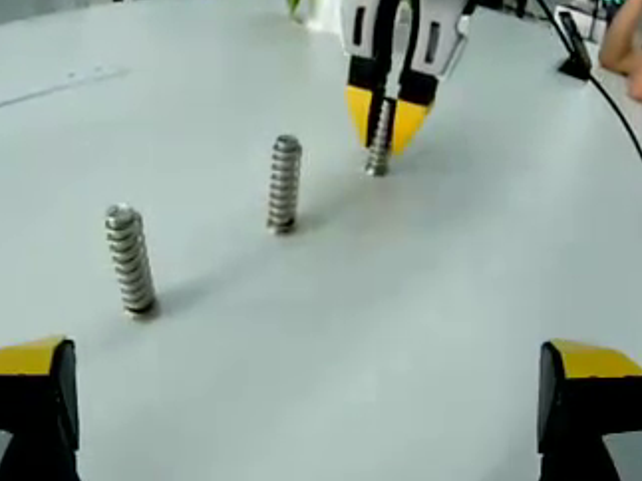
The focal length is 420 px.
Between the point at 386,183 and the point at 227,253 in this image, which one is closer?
the point at 227,253

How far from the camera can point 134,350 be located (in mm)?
169

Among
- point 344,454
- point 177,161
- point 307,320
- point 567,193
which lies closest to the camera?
point 344,454

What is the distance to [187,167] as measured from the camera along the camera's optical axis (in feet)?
0.947

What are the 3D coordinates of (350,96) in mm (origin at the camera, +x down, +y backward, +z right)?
(-99, -279, 21)

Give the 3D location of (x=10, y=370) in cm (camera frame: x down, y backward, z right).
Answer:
(3.5, -7.8, -7.2)

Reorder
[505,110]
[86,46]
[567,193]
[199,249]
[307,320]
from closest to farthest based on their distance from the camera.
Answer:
[307,320] < [199,249] < [567,193] < [505,110] < [86,46]

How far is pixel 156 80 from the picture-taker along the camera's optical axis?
0.423 meters

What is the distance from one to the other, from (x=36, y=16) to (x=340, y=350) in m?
1.075

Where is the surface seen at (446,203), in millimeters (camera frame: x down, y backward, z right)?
(-24, -287, 88)

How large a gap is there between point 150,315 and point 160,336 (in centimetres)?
1.4

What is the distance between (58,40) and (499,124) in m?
0.695

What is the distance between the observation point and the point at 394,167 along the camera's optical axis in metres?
0.320

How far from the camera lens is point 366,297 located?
212 millimetres

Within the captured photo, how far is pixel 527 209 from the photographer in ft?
0.956

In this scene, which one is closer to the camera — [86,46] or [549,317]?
[549,317]

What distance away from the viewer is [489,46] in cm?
79.4

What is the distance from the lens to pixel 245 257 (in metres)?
0.225

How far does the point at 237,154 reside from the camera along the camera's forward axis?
31.2cm

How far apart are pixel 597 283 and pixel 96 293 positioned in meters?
0.291

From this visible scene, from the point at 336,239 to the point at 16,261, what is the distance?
0.187 metres

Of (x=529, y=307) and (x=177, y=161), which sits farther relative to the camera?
(x=177, y=161)

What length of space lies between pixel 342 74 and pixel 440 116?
14.8 centimetres
